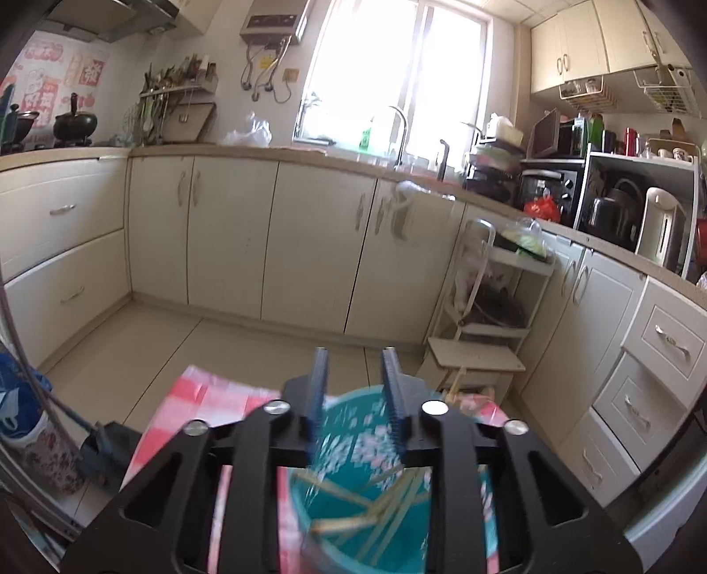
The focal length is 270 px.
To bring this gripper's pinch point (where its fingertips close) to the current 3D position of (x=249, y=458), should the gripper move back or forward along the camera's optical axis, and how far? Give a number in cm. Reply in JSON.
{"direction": "back", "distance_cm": 7.4}

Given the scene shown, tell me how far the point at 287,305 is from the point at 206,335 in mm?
392

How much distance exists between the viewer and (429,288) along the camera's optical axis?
3.664 feet

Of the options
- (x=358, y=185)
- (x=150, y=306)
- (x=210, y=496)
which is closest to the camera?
(x=210, y=496)

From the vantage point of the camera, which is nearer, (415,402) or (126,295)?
(415,402)

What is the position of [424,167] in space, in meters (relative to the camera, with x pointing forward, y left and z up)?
(1.468, -0.433, 0.712)

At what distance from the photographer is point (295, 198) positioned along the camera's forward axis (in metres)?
0.965

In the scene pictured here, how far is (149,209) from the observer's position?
0.924 metres

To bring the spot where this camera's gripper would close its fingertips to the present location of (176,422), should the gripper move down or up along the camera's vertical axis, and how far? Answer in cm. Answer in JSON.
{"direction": "down", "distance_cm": 12.4}

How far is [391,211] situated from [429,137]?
830 millimetres

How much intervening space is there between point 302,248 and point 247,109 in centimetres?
98.9

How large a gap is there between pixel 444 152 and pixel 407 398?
4.862ft

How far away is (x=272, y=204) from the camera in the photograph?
0.968m

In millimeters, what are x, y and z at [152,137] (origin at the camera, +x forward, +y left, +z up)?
(1089, 1167, 878)

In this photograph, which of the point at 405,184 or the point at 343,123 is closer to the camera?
the point at 405,184

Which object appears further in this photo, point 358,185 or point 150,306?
point 150,306

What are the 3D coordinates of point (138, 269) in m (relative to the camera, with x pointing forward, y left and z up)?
(1.025, 1.039, 0.085)

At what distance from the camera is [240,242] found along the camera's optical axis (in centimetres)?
101.8

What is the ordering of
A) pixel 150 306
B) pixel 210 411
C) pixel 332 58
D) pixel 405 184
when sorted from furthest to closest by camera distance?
pixel 332 58, pixel 150 306, pixel 405 184, pixel 210 411

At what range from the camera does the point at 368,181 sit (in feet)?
3.120

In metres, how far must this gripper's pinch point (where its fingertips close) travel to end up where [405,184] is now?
0.857

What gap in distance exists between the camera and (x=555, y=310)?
834 millimetres

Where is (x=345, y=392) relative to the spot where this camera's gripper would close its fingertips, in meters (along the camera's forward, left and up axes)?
(0.838, 0.021, -0.361)

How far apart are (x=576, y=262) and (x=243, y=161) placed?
1.305 metres

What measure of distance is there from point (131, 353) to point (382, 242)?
1119mm

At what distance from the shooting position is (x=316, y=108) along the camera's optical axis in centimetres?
131.7

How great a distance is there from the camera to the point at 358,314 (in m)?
1.159
